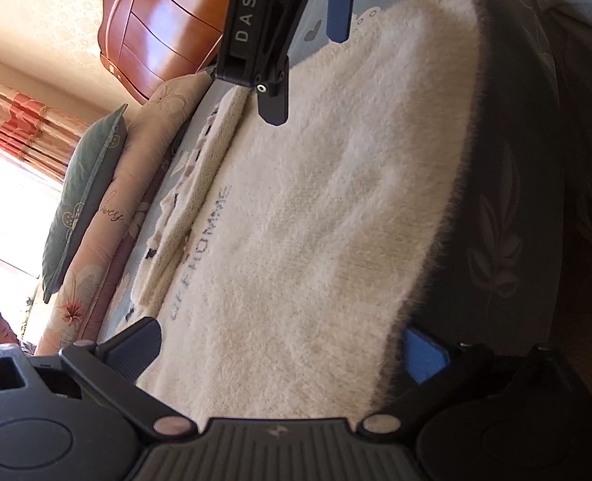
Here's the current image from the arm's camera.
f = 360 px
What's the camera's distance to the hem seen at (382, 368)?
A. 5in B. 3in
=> A. 5in
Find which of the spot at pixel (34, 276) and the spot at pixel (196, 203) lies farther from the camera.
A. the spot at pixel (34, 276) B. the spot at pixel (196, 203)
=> A. the spot at pixel (34, 276)
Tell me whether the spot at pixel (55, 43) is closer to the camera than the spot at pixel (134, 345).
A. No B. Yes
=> A. No
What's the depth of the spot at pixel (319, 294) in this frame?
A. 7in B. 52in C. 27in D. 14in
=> A. 7in
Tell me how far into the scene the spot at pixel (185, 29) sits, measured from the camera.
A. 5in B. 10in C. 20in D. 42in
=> D. 42in
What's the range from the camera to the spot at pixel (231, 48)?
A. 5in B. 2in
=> A. 5in
